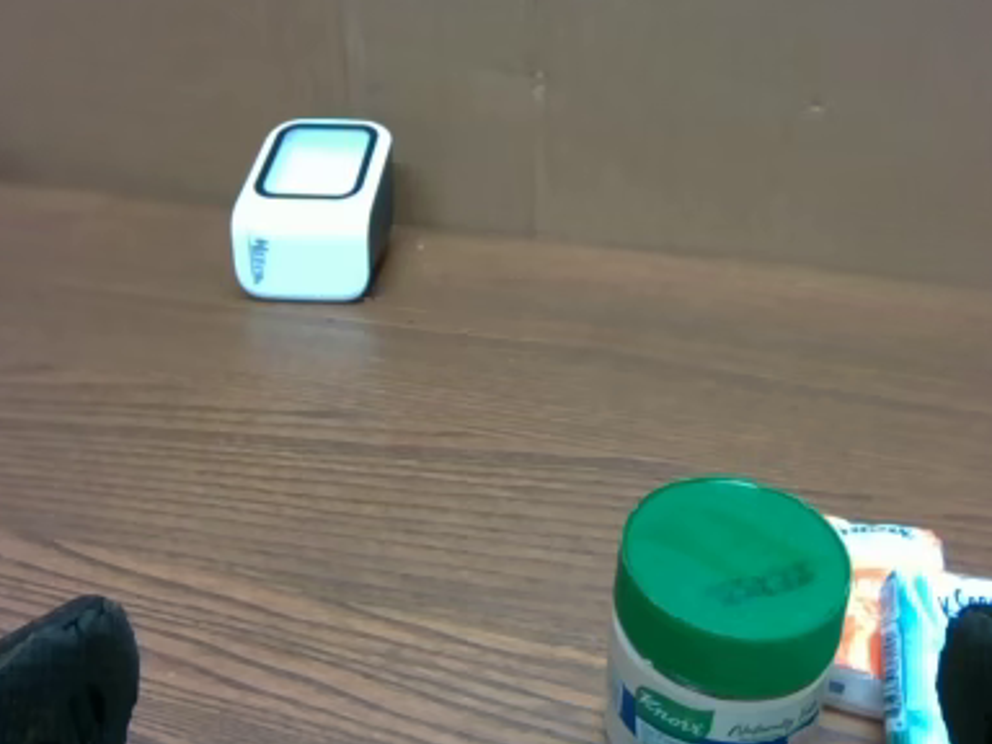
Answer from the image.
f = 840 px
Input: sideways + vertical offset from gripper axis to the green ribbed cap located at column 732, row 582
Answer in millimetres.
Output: Right: 51 mm and down: 85 mm.
